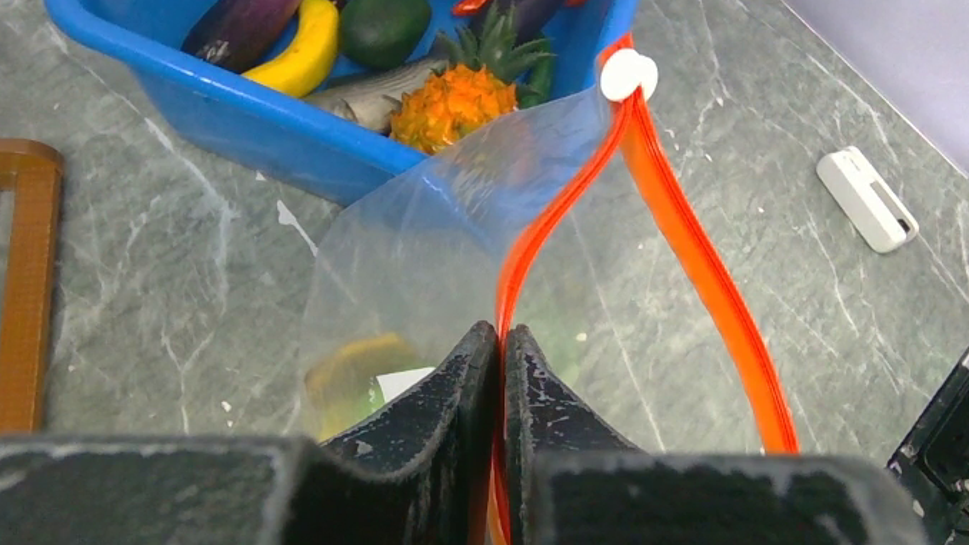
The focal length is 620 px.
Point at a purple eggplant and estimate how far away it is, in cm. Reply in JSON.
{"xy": [230, 40], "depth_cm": 42.6}
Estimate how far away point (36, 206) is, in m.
0.369
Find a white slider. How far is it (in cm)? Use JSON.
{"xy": [878, 215], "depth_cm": 55.7}
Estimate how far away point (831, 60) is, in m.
0.682
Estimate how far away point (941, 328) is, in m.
0.551
